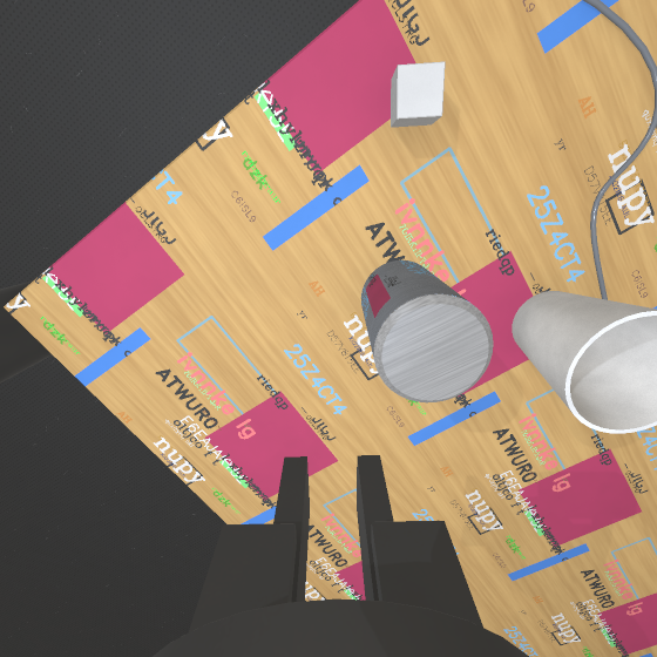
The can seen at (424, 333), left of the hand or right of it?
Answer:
right
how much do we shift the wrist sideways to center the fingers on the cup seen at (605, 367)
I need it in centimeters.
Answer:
21.8 centimeters right, more or less.
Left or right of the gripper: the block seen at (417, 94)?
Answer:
Right, that's it.
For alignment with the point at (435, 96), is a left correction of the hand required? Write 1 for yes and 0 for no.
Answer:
0
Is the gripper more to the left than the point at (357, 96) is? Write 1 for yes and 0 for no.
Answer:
1
